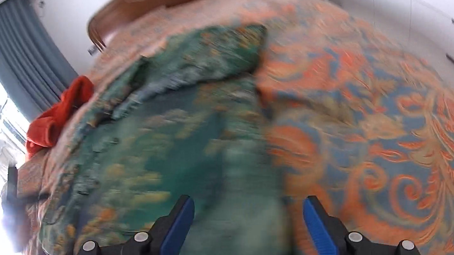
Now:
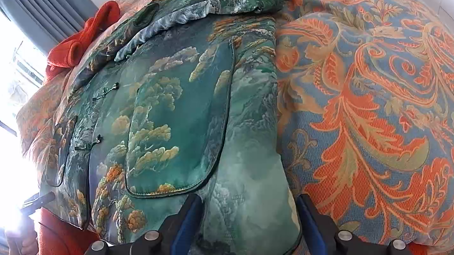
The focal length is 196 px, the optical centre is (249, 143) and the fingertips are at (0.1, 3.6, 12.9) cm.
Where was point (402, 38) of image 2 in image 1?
[402, 136]
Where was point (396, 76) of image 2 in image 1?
[398, 215]
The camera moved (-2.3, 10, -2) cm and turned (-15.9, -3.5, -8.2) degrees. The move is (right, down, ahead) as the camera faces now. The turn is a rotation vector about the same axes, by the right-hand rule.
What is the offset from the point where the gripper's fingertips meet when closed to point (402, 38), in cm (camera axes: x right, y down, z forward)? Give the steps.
In image 1: (402, 136)
Lens distortion: too large to triangulate
Estimated depth: about 15.2 cm
Right of the camera: about 18.0 cm
Down from the camera: about -12.4 cm
From the fingertips = (right, down, depth) - fingertips = (18.0, -12.4, 15.2) - (0.1, 3.6, 12.9) = (17.9, -16.0, 2.3) cm
Between the fingers? no
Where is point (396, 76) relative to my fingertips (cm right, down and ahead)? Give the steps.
In image 1: (398, 215)
Lens distortion: too large to triangulate
Estimated depth: about 13.7 cm
Right of the camera: about 13.8 cm
Down from the camera: about -6.3 cm
From the fingertips = (right, down, depth) - fingertips = (13.8, -6.3, 13.7) - (0.1, 3.6, 12.9) = (13.7, -9.9, 0.8) cm
Between the fingers? no
